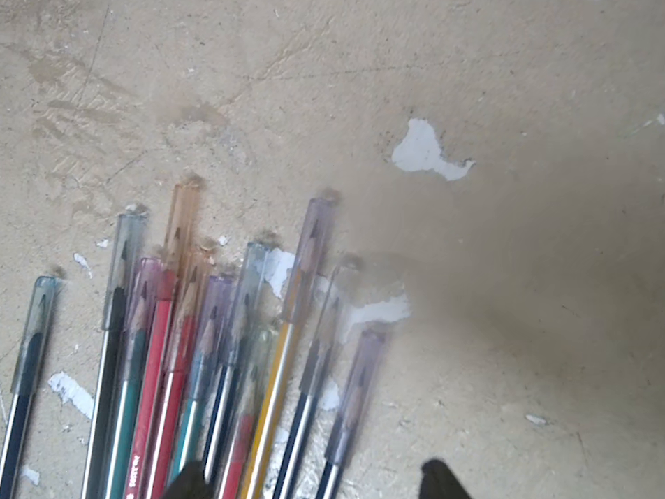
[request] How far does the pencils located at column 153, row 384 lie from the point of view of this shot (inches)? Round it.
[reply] Roughly 8 inches.
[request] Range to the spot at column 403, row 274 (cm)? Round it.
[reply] Roughly 19 centimetres.
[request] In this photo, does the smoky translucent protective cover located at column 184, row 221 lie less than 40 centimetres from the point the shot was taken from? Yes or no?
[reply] Yes.
